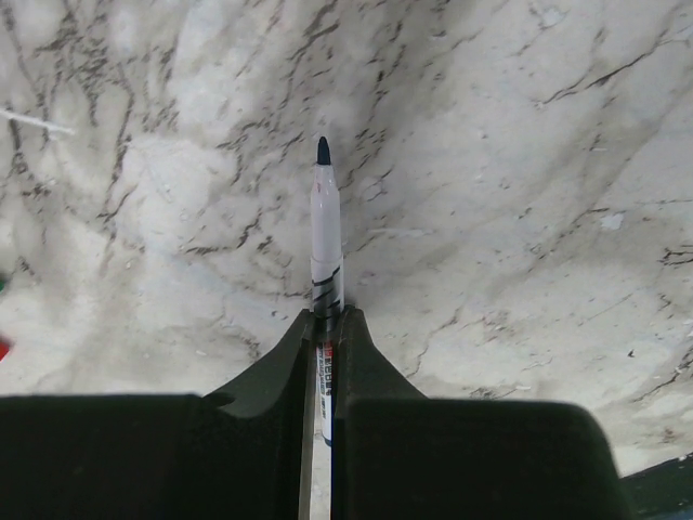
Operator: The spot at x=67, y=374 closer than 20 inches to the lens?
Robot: yes
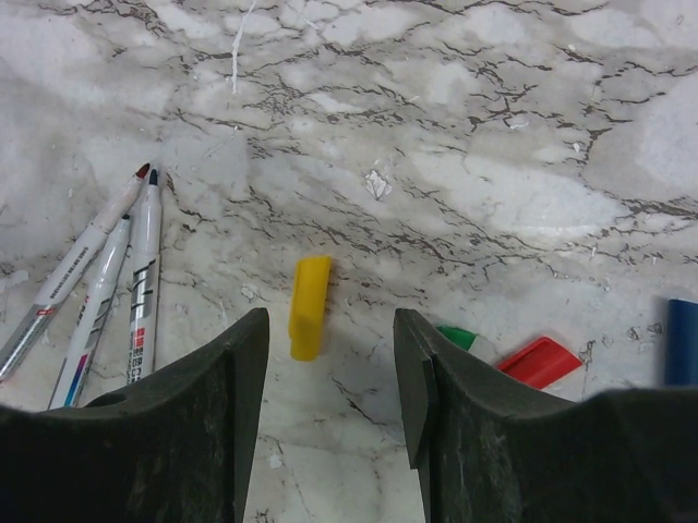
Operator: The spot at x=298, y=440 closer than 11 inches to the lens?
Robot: yes
